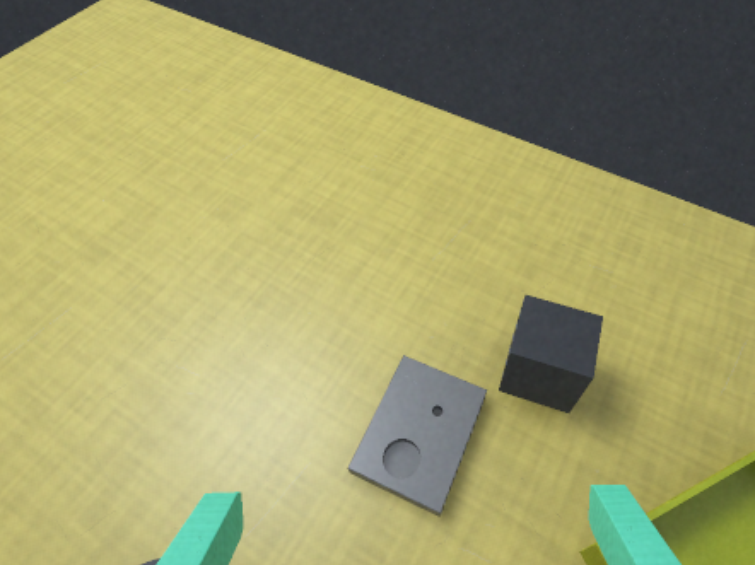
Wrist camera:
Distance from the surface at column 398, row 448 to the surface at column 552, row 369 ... 10.3 cm
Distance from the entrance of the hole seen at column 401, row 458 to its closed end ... 0.7 cm
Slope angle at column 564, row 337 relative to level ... 0°
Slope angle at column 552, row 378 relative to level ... 90°
